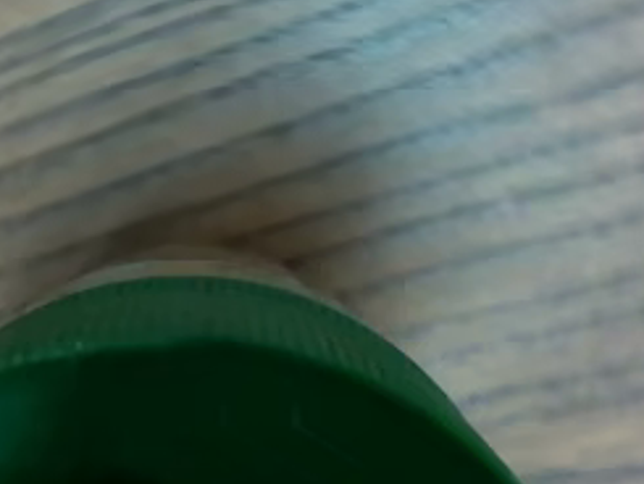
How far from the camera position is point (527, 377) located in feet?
0.495

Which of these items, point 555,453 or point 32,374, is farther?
point 555,453

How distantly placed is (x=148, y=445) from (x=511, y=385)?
102mm

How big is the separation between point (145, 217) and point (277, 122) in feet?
0.091

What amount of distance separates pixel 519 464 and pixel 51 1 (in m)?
0.112

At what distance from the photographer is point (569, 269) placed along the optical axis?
5.88 inches

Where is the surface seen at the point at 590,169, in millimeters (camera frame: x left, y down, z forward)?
(-43, -12, 148)

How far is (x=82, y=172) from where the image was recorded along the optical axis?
0.143 m

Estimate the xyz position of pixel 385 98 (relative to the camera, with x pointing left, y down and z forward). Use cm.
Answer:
(-1.0, -2.4, 14.5)

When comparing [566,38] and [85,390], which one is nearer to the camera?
[85,390]

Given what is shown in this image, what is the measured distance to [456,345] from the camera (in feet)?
0.491

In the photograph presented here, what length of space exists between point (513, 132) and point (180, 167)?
56 mm

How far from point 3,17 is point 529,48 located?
88 millimetres

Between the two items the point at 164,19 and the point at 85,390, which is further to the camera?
the point at 164,19

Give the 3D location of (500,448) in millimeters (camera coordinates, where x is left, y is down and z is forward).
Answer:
(-29, 35, 152)

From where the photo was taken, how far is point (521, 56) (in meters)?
0.146

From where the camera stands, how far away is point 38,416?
5.8 cm

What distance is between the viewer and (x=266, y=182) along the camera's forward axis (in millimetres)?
145

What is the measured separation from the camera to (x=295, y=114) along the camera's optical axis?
14.4 centimetres

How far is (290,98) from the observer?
144 millimetres

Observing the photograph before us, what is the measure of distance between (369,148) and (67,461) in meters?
0.096
